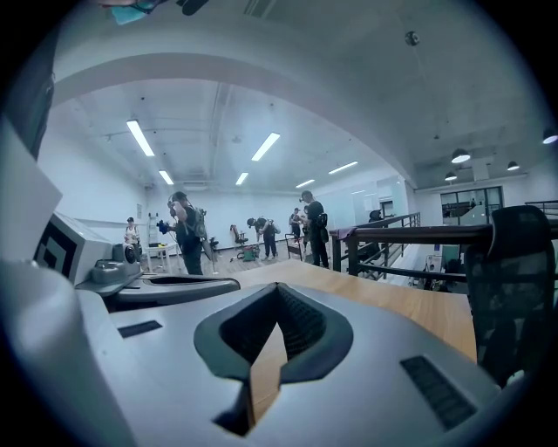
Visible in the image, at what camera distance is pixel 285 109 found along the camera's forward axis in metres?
2.420

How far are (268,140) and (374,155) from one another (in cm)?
403.0

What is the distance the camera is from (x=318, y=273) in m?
0.833

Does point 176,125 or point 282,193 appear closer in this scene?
point 176,125

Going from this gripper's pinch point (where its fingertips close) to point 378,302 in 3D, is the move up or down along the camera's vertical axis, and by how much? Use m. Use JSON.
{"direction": "down", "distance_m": 0.296}

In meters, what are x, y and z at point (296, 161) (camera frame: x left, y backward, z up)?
(-0.681, -4.855, 2.225)

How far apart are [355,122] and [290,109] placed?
1.909 meters

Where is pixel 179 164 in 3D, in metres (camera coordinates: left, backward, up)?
(3.422, -3.652, 1.859)

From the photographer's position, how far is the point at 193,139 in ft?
8.908

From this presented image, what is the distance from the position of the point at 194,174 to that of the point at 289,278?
543.4cm

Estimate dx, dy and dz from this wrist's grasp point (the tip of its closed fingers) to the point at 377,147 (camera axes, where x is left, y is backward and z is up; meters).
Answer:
(-1.603, -1.590, 1.213)

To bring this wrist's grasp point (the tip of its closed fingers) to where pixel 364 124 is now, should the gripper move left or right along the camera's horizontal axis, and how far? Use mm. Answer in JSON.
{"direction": "right", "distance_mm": 1052}

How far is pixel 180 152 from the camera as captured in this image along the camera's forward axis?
10.055ft

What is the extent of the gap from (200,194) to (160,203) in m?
1.827

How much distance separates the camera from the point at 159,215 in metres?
4.405

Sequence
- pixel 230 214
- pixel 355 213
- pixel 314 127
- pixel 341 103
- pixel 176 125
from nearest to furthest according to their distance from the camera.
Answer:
pixel 341 103 → pixel 176 125 → pixel 314 127 → pixel 355 213 → pixel 230 214

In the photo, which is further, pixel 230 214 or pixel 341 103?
pixel 230 214

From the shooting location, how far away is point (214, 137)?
2.817 metres

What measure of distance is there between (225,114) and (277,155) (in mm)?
2324

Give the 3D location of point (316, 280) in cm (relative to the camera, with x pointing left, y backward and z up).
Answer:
(-22.6, -73.2, -37.2)

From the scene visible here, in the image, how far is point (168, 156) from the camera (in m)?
3.083

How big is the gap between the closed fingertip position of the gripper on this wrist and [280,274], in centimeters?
85.3

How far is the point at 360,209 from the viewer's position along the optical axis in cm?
448.9

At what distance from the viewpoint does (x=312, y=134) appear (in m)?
3.302

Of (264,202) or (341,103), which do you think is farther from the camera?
(264,202)

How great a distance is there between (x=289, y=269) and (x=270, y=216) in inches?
209.79

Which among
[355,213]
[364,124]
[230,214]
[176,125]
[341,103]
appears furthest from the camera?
[230,214]
